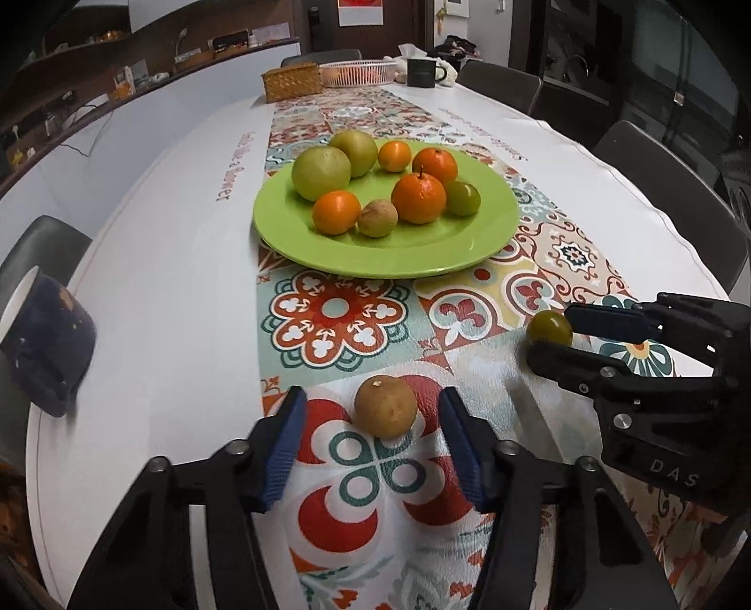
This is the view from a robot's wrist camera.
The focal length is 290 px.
Query: Determine the physical width of the brown fruit.
Result: Around 1.0 inches
Query: Between the brown fruit and the patterned runner, which is at greater depth?
Result: The patterned runner
